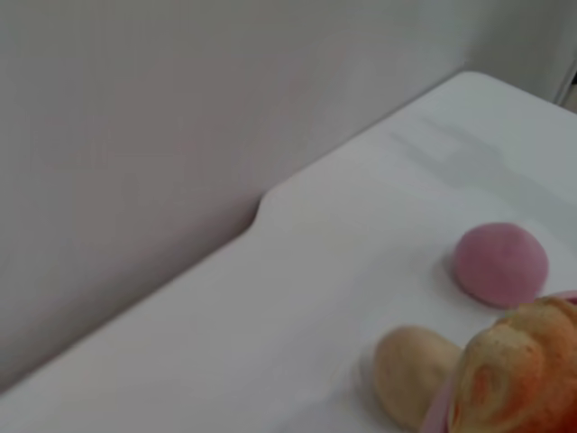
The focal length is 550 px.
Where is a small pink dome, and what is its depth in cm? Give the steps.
Pixel: (499, 261)
Endpoints: (484, 302), (517, 225)
Size in pixels = √((517 − 484)² + (302 − 225)²) = 84 px
Real size ≈ 6.1 cm
Depth = focal length × real size / size in pixels = 550 × 6.1 / 84 = 39.9 cm
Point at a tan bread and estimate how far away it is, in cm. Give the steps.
Pixel: (416, 360)
Endpoints: (385, 408), (431, 331)
Size in pixels = √((431 − 385)² + (408 − 331)²) = 90 px
Real size ≈ 5.4 cm
Depth = focal length × real size / size in pixels = 550 × 5.4 / 90 = 33.0 cm
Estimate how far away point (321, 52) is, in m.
0.444
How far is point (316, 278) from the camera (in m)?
0.412
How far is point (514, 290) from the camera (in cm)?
39.5
